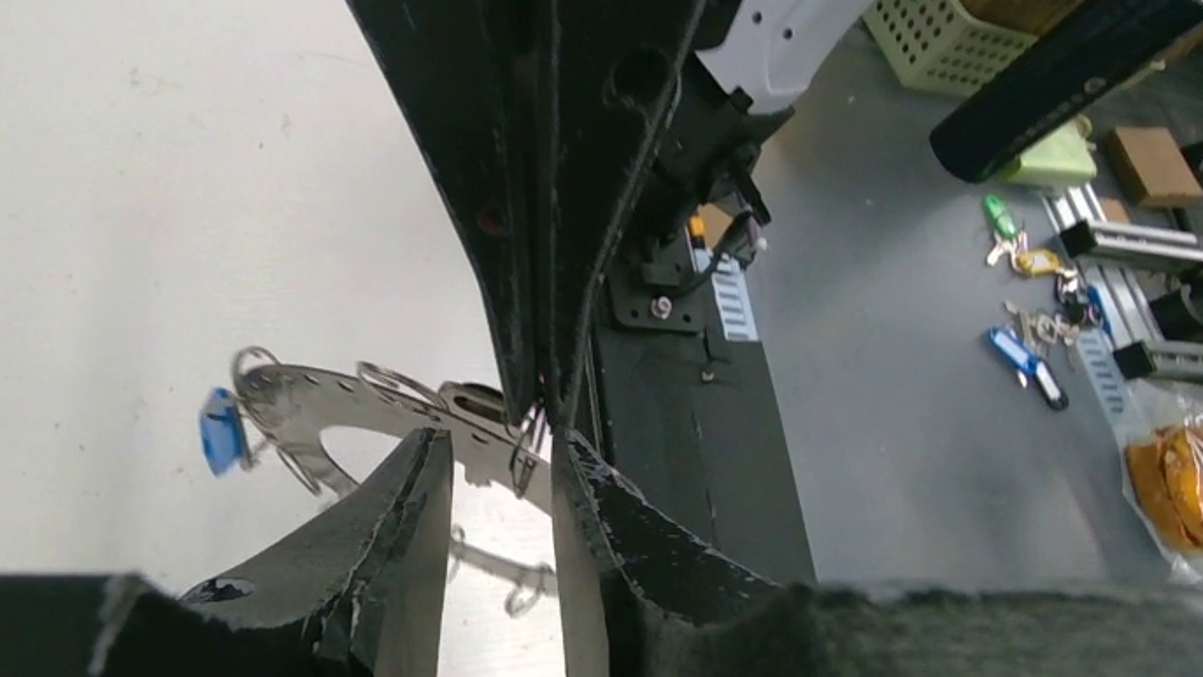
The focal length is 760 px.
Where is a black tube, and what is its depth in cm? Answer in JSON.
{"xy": [1070, 48], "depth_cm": 60.5}
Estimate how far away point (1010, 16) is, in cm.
67.3
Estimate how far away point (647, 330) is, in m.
0.51
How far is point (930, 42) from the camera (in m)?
0.71
